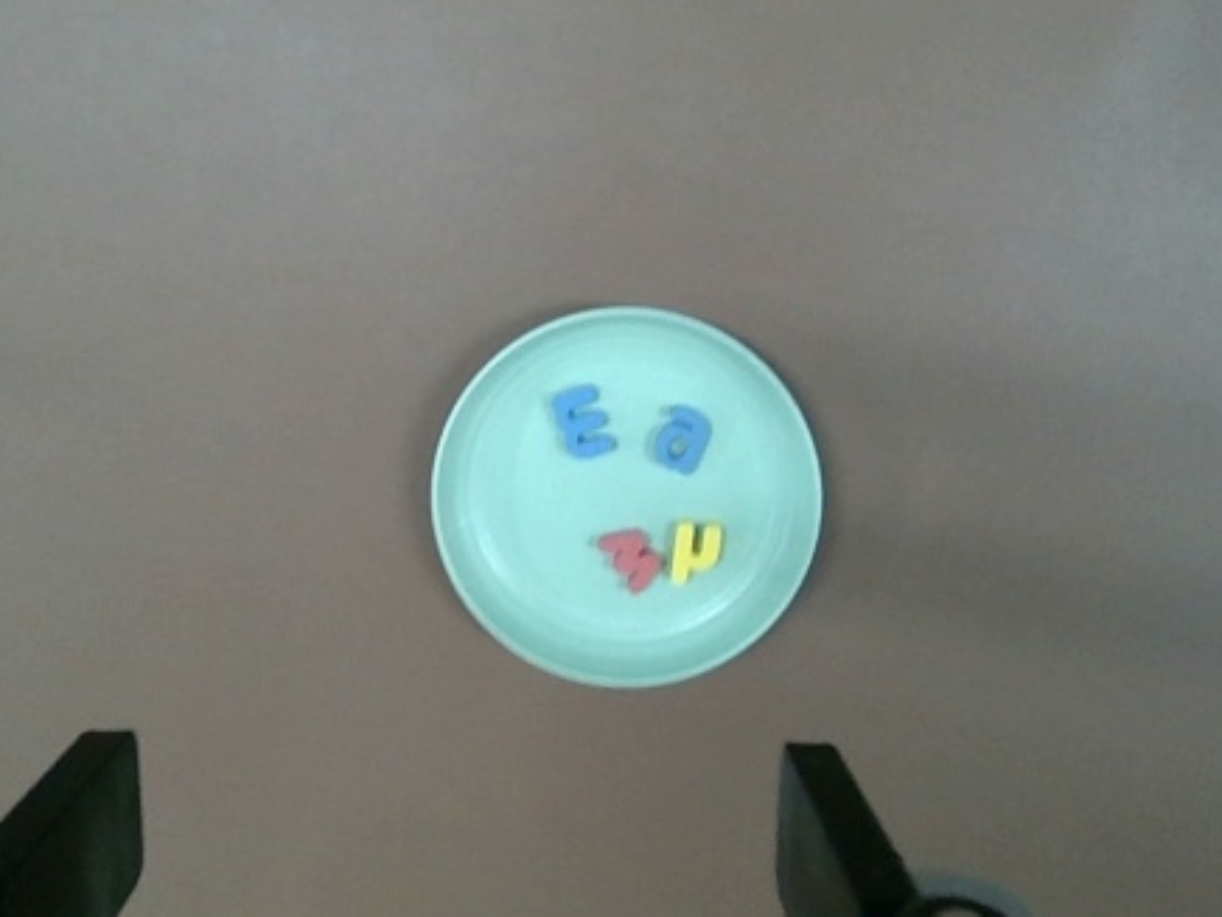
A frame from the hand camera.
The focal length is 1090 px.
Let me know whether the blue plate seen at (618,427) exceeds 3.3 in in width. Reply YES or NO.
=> YES
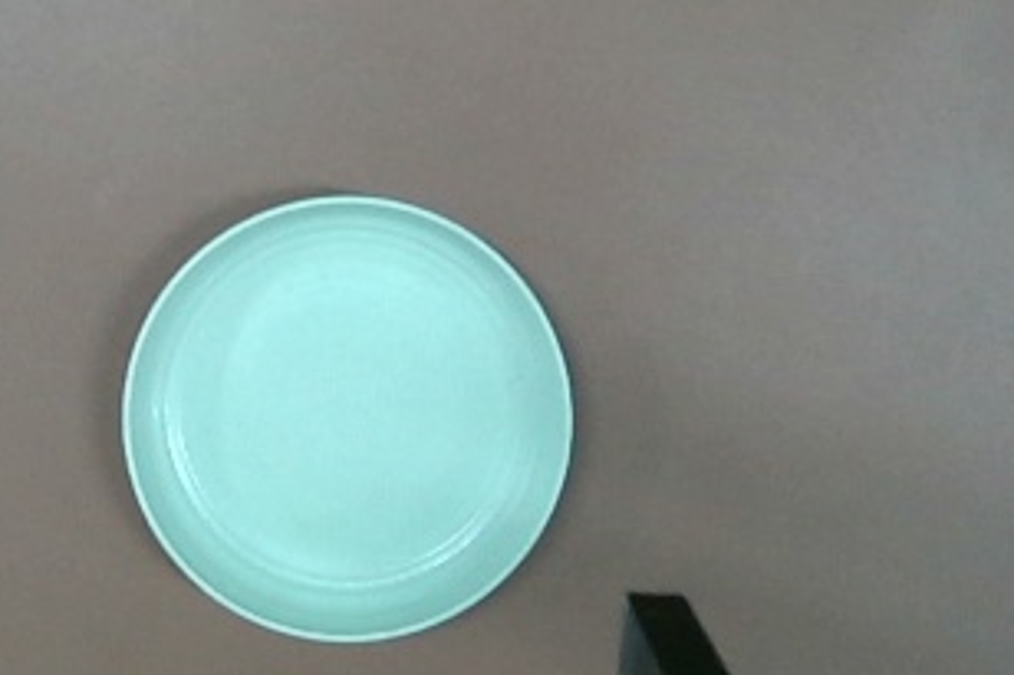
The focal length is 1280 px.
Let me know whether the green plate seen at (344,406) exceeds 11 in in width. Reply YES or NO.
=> NO
